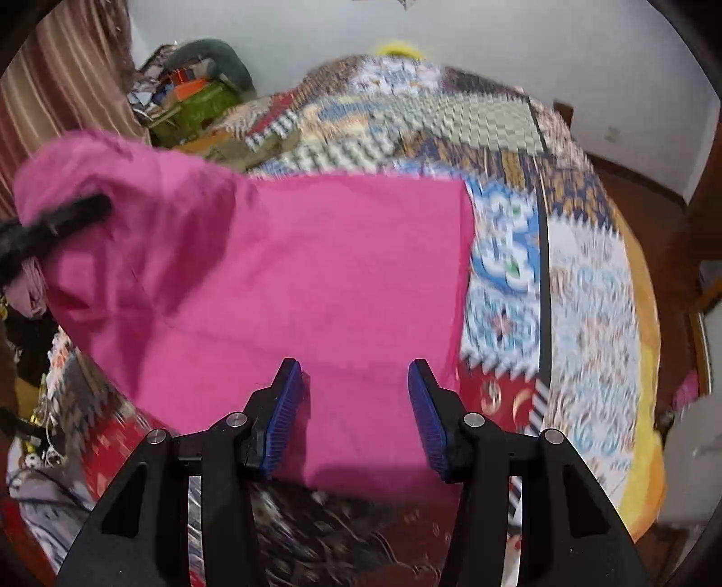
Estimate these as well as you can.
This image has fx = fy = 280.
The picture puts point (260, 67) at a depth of 1154 millimetres.
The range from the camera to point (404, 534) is 93 millimetres.
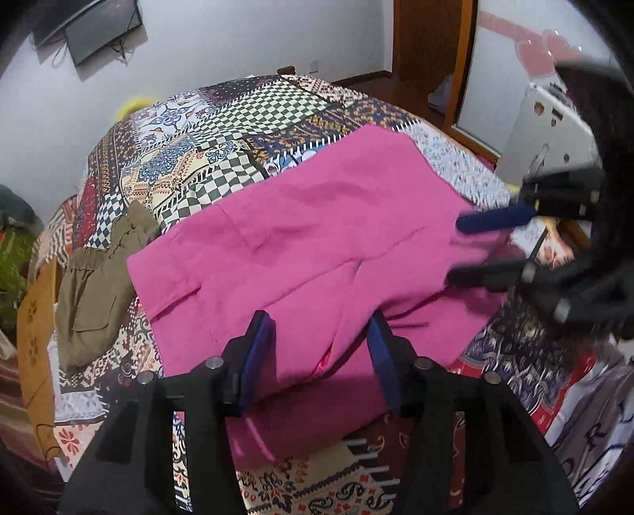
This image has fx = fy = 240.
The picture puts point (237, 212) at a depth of 180 millimetres.
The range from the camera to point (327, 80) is 1586 millimetres.
